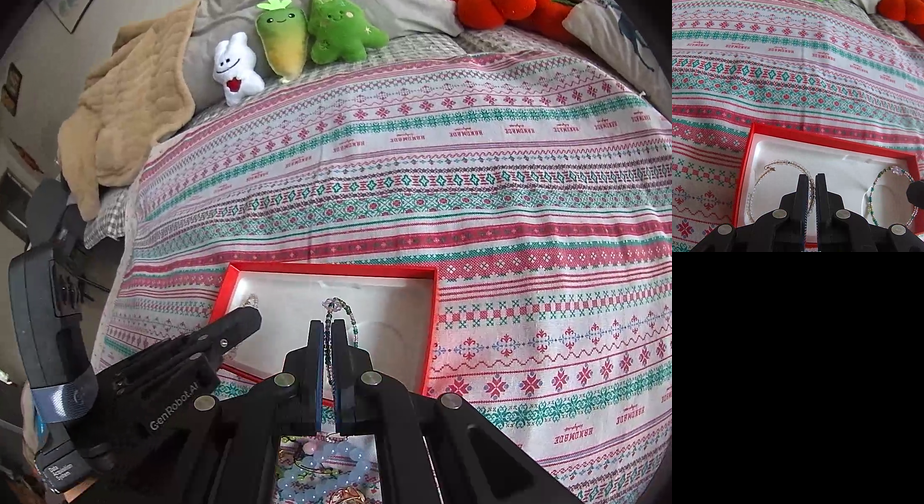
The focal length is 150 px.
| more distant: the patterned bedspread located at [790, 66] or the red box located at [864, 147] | The patterned bedspread. |
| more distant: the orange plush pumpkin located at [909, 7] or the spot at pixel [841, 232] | The orange plush pumpkin located at [909, 7]. |
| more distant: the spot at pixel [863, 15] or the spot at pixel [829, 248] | The spot at pixel [863, 15]. |
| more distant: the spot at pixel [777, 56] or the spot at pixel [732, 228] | The spot at pixel [777, 56]. |
